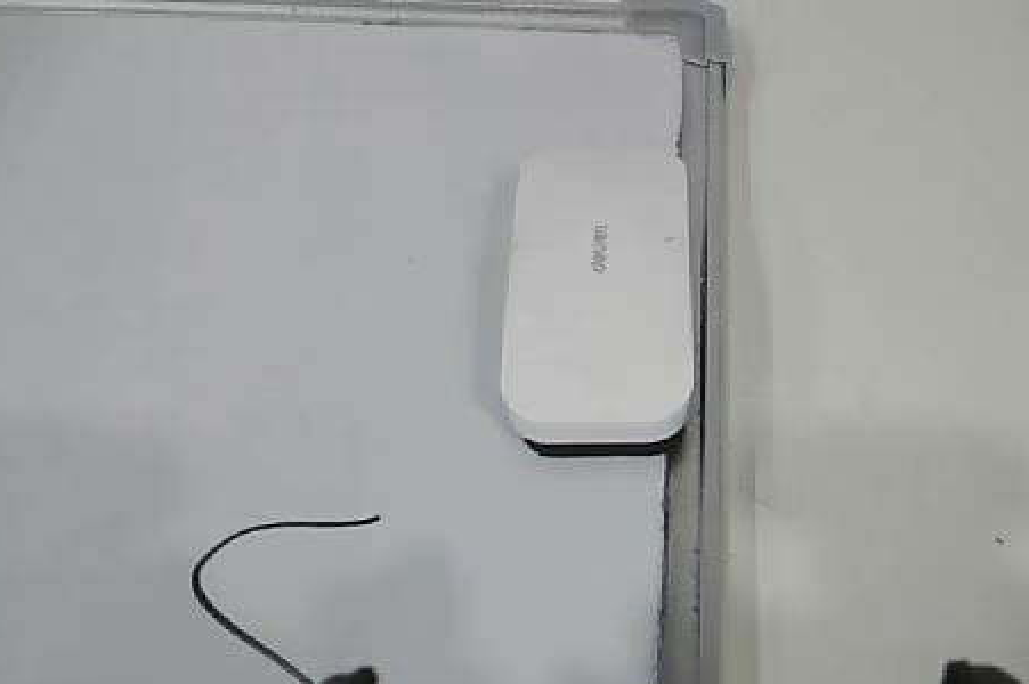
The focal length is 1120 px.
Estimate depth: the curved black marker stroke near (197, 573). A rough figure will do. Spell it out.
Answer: thirty-four centimetres
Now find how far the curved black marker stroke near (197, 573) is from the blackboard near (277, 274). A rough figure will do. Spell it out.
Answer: thirteen centimetres
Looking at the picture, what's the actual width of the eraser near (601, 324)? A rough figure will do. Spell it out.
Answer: six centimetres
